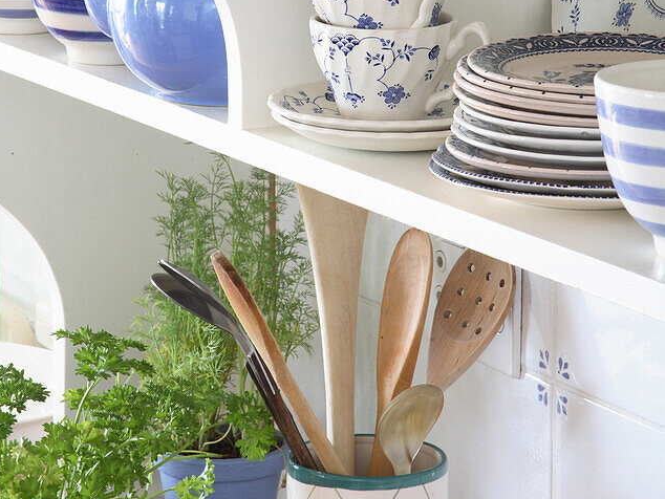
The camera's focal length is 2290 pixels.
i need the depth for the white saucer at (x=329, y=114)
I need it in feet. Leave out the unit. 5.4
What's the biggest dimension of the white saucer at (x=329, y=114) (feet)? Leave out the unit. 0.4
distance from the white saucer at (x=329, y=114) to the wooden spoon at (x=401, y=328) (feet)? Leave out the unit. 0.9
